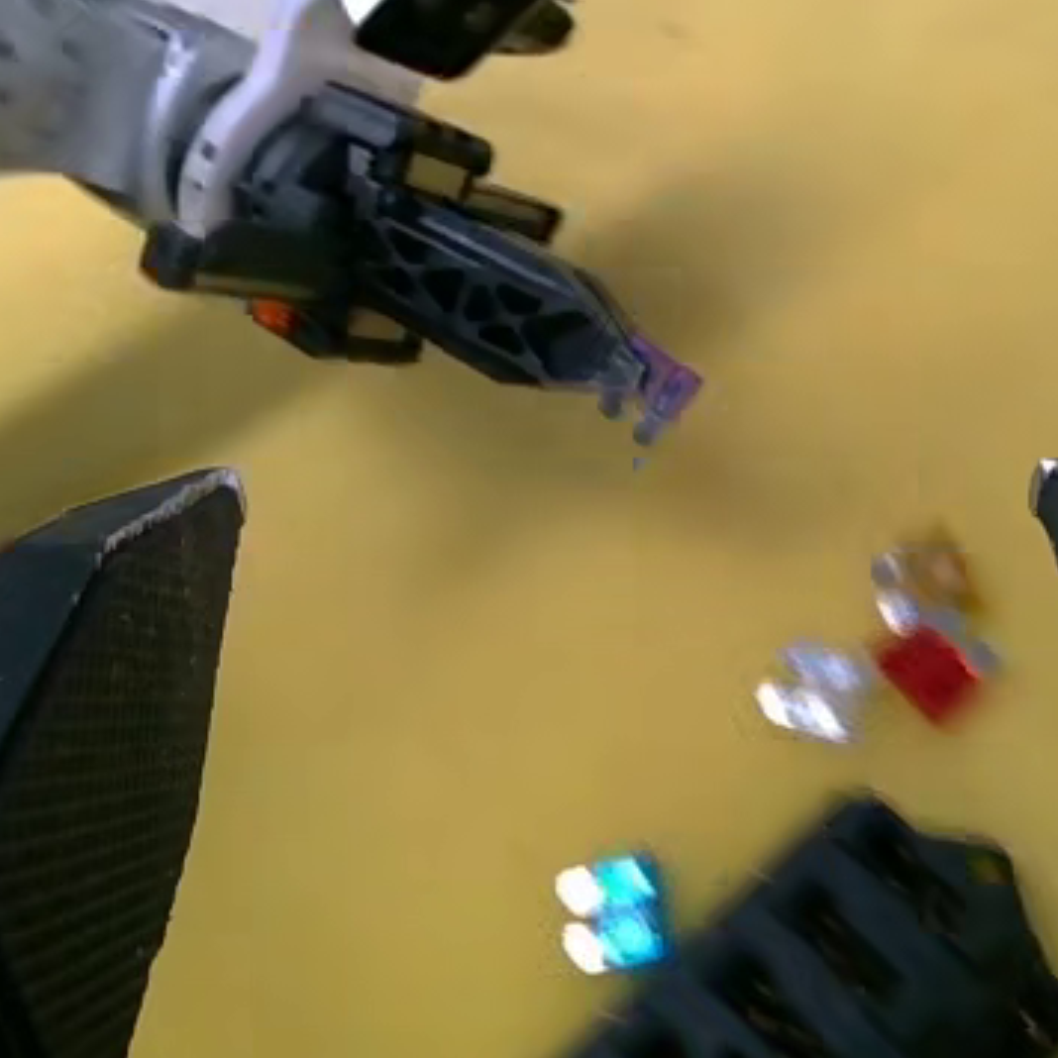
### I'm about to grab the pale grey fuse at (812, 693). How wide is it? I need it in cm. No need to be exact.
Around 2 centimeters.

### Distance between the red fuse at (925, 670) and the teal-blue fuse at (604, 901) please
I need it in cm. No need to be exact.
Around 8 centimeters.

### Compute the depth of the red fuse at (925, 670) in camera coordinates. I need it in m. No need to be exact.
Around 0.23 meters.

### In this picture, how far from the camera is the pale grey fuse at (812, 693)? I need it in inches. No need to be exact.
Around 9 inches.

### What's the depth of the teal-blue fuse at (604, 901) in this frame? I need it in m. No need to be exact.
Around 0.23 meters.

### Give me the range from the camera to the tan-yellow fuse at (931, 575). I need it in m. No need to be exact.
Around 0.25 meters.

